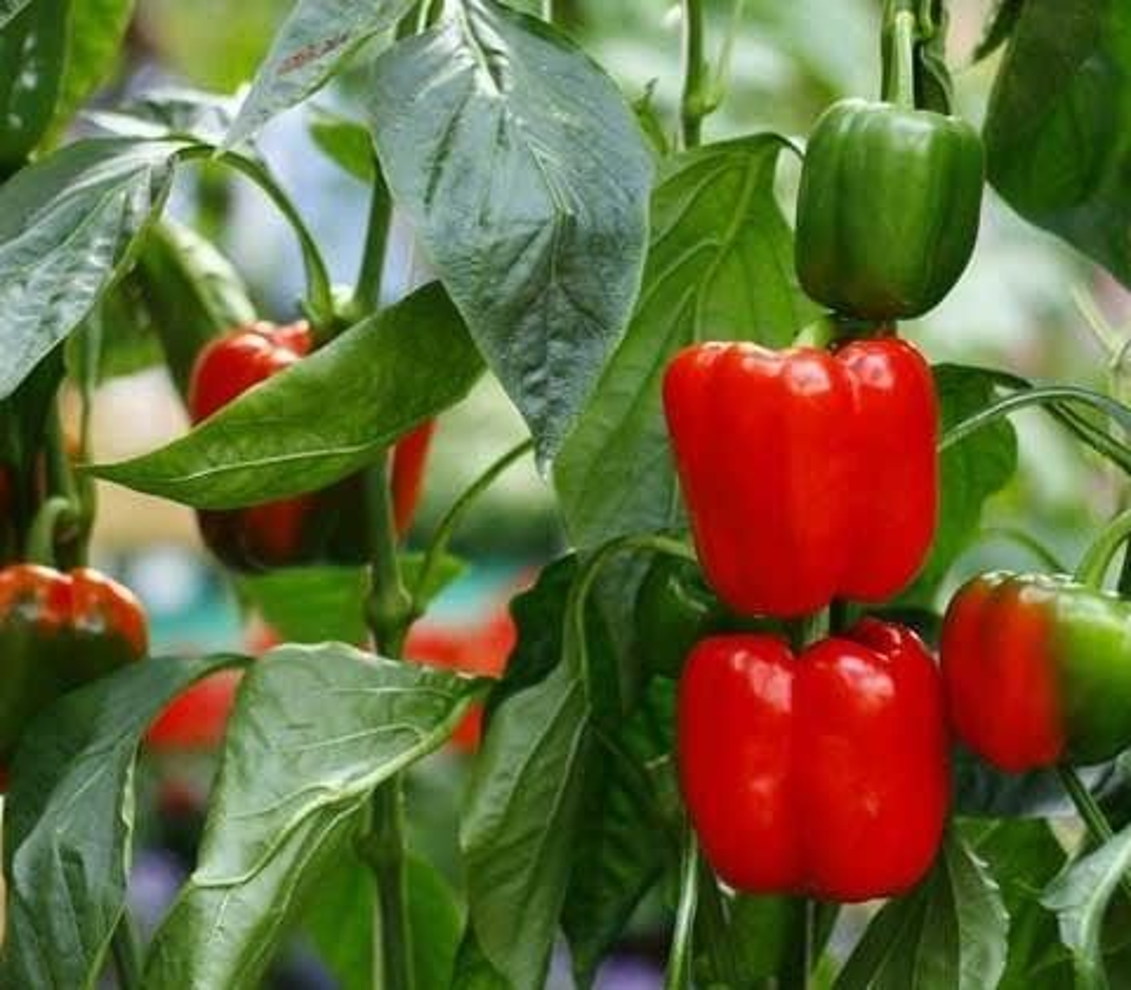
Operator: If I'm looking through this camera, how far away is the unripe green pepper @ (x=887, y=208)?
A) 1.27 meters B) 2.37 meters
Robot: A
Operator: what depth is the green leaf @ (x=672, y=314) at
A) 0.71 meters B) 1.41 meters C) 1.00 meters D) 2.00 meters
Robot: B
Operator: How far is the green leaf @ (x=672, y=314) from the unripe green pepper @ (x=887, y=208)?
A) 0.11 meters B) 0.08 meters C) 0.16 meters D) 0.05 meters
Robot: C
